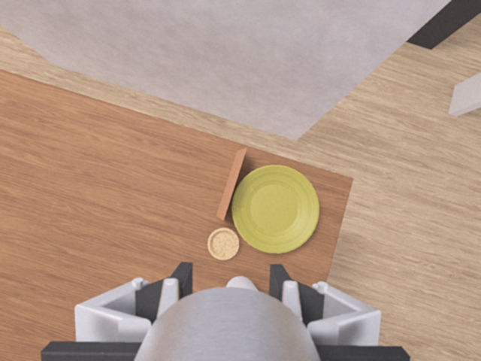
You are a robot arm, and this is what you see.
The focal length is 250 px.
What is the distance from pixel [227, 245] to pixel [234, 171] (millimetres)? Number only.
153
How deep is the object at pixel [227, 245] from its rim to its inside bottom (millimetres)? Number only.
8
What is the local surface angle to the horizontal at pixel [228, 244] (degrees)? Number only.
0
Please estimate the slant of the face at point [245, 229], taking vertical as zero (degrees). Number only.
58
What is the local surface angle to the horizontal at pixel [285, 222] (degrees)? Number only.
0
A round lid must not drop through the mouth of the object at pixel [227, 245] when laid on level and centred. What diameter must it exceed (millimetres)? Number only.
54
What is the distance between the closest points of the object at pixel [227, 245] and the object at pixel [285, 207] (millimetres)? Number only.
15
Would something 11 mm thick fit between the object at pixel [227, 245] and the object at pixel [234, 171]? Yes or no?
Yes
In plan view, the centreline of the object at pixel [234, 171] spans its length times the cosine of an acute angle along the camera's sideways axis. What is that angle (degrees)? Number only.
72
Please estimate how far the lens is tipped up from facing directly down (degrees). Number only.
5
